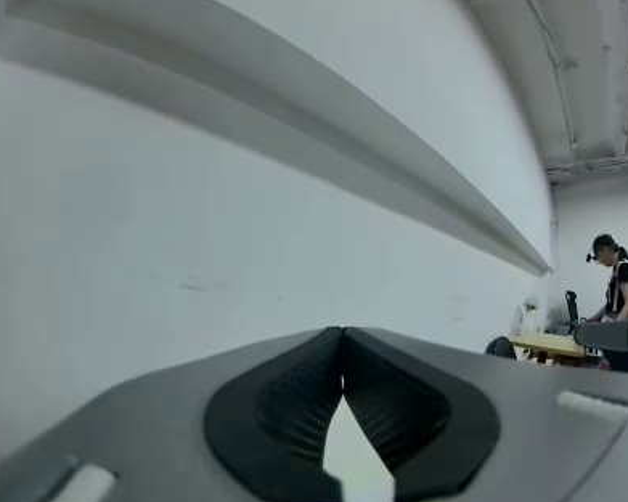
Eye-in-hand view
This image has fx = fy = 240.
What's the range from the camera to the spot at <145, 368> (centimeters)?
About 39.9 centimeters.

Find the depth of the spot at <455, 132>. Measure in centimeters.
Around 69.6 centimeters.

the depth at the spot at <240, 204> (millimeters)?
Close to 494 millimeters.

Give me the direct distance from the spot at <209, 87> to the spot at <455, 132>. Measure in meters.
About 0.779 meters.

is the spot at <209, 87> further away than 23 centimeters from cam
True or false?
true

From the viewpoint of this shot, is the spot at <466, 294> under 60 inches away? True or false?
true

